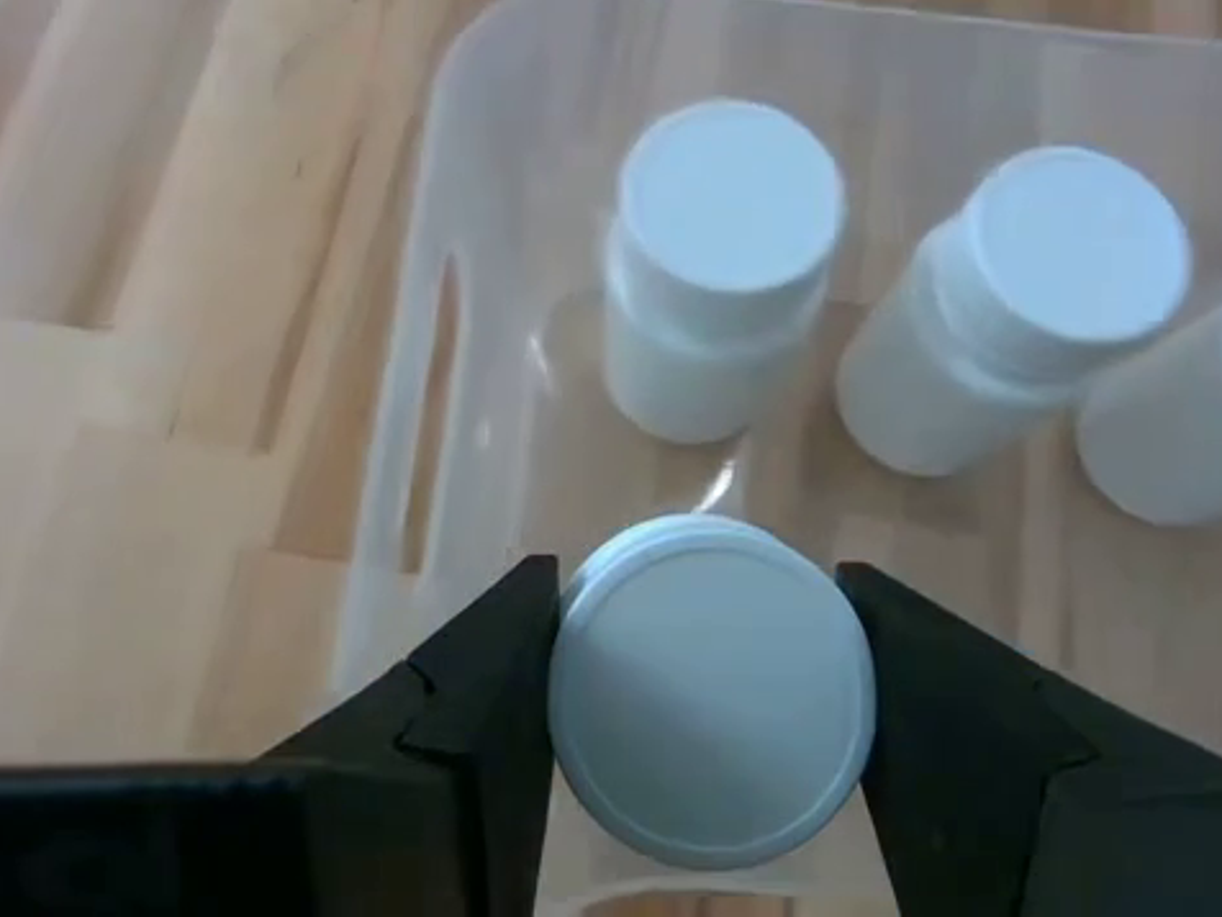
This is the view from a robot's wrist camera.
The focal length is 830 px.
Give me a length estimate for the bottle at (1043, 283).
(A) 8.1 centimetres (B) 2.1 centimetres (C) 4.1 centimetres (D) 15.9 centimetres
(A) 8.1 centimetres

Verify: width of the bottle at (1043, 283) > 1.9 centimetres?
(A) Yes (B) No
(A) Yes

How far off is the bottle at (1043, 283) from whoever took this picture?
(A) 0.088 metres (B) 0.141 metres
(B) 0.141 metres

